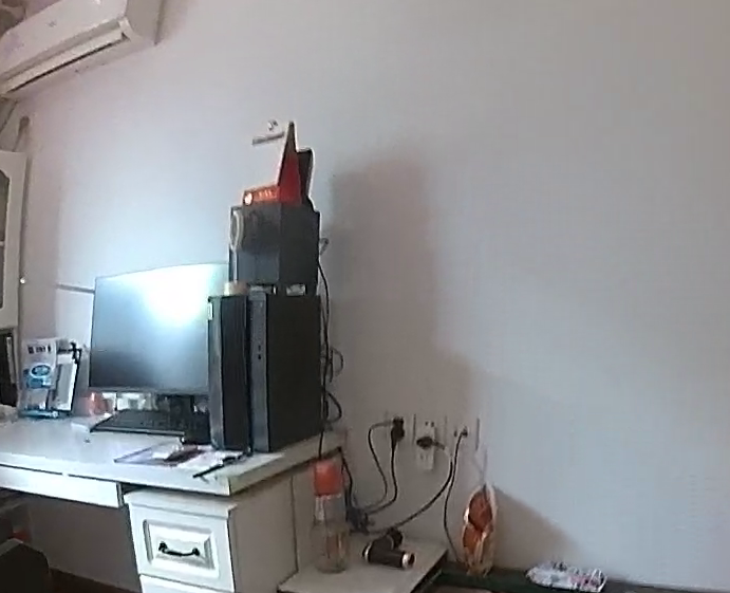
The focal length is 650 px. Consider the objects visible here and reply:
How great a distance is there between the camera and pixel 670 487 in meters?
1.405

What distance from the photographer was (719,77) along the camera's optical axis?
1.435 m

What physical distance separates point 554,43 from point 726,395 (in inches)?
39.98

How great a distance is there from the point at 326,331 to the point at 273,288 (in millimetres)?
296

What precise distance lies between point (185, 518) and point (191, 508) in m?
0.031

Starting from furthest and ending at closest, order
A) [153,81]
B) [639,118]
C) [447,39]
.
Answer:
[153,81], [447,39], [639,118]

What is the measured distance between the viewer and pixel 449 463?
5.314 feet

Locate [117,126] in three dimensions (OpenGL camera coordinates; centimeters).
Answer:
(-90.0, 65.8, -221.0)

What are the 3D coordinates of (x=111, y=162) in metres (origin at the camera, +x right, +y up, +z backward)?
(-0.912, 0.524, -2.206)

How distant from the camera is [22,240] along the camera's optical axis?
94.76 inches

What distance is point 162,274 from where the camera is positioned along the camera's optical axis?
1.844 meters

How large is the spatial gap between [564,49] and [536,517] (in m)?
1.238

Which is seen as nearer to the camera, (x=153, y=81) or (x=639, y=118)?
(x=639, y=118)

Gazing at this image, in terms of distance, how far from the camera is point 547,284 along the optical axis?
1.566 meters

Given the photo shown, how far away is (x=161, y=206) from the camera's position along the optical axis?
6.838 ft

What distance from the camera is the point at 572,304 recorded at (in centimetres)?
153.8

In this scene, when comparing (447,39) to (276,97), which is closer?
(447,39)

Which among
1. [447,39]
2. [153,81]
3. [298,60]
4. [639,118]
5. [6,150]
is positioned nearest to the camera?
[639,118]

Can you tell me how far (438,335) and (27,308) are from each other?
169.4 centimetres

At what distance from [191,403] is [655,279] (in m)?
1.318

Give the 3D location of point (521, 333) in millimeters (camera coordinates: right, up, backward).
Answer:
(384, -87, -1582)

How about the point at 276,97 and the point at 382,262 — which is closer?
the point at 382,262

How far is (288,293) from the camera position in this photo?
1586mm
